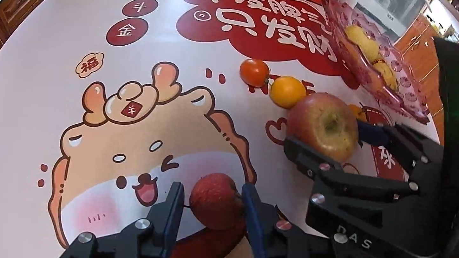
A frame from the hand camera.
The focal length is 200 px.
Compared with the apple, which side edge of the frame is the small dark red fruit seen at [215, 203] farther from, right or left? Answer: right
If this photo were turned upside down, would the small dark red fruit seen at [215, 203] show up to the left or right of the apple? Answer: right
